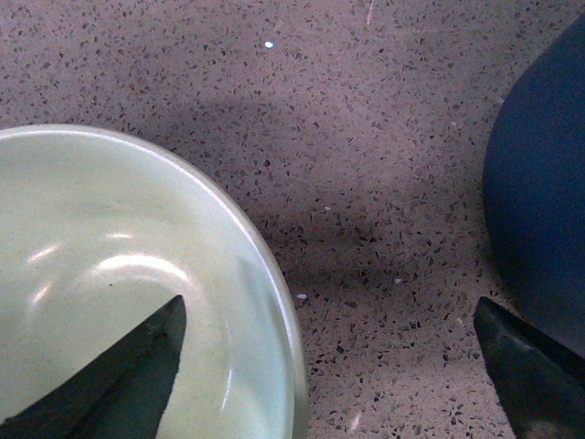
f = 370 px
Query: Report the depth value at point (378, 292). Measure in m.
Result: It's 0.132 m away.
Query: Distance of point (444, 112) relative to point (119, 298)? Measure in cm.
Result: About 14.2 cm, straight-line.
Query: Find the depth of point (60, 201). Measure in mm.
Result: Estimated at 110 mm.
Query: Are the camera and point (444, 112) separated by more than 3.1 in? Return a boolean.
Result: True
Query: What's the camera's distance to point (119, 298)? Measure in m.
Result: It's roughly 0.133 m from the lens.
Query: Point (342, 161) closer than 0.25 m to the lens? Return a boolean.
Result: True
